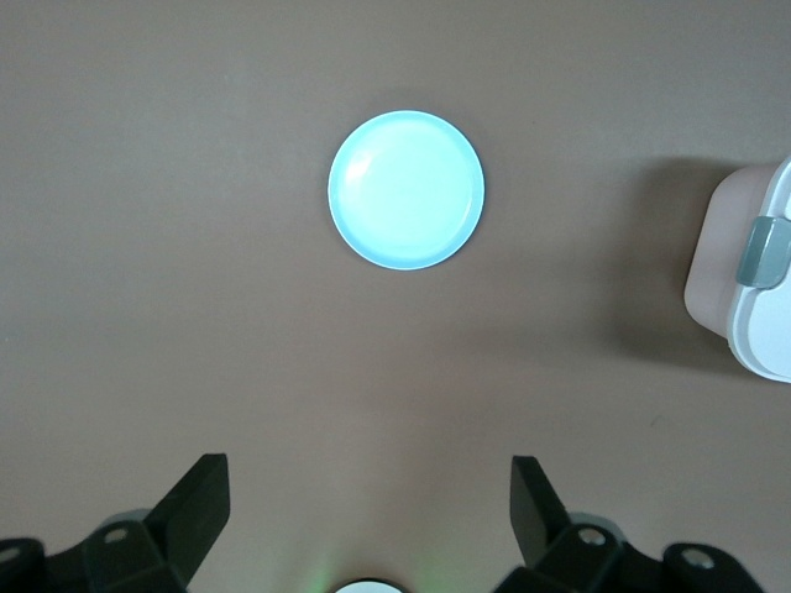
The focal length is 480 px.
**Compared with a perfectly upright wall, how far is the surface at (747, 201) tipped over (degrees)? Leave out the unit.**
8

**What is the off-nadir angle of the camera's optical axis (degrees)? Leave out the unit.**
11

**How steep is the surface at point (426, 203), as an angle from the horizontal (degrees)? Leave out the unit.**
1

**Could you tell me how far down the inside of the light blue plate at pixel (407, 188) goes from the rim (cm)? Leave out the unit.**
0.9

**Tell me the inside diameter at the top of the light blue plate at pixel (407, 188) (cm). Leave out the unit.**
16.9

